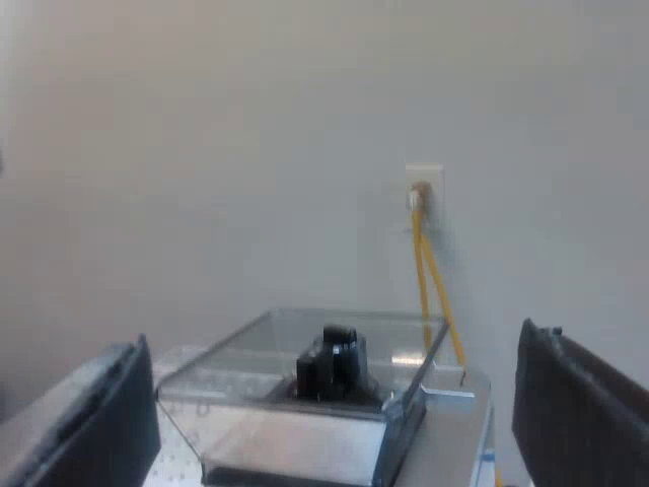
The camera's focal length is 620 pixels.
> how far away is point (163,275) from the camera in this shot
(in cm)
approx. 132.2 centimetres
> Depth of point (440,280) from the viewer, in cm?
approx. 111.0 centimetres
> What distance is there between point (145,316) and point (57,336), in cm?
approx. 25.9 centimetres
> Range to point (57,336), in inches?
approx. 57.4 inches
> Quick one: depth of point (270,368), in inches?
approx. 15.5 inches
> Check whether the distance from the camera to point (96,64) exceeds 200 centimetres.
no
